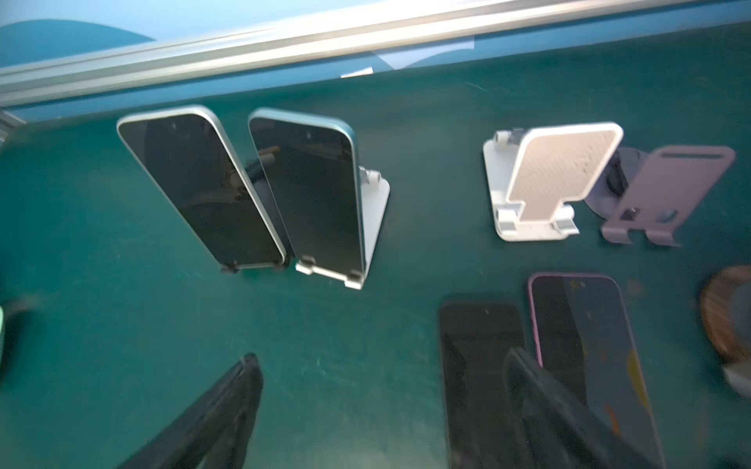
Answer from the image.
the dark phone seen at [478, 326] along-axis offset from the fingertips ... 4.1 inches
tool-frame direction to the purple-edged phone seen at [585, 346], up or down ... down
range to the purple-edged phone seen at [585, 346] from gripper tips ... 8.6 inches
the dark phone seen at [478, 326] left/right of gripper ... right
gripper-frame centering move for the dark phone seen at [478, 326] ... 3.6 inches to the right, then 3.9 inches down
